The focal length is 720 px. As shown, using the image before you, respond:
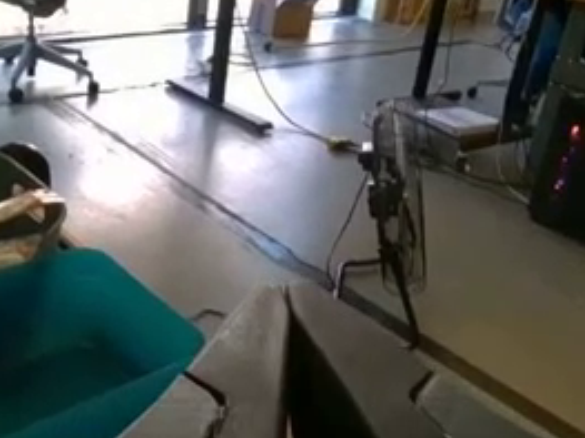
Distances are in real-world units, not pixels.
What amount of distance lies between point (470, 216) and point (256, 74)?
1726mm

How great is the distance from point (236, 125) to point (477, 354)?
166.4 centimetres

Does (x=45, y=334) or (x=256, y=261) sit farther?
(x=256, y=261)

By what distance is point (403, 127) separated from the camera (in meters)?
2.007

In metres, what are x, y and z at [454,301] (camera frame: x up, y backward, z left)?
(-0.244, -2.225, -0.477)

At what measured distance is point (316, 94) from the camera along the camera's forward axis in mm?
3839

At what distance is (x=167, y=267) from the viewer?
6.969 feet

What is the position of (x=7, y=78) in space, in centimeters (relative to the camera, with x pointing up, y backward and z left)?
(68.1, -336.6, 139.0)

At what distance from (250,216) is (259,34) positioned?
2422 millimetres

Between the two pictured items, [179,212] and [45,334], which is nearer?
[45,334]

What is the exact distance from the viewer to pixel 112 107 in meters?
3.237

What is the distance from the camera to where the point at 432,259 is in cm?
244.4

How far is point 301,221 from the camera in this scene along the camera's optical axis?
99.13 inches

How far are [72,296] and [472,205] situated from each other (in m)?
2.583

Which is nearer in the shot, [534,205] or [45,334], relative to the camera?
[45,334]

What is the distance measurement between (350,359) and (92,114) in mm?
3206

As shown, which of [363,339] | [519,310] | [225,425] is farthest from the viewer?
[519,310]

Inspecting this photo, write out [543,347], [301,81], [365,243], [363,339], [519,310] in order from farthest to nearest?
[301,81], [365,243], [519,310], [543,347], [363,339]

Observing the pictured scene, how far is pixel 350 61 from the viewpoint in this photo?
14.955 feet

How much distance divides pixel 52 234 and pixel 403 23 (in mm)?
5431

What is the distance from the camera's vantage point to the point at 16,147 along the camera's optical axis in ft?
2.061

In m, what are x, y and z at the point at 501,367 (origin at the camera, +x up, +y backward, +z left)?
(-0.389, -1.968, -0.541)

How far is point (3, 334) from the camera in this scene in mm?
421
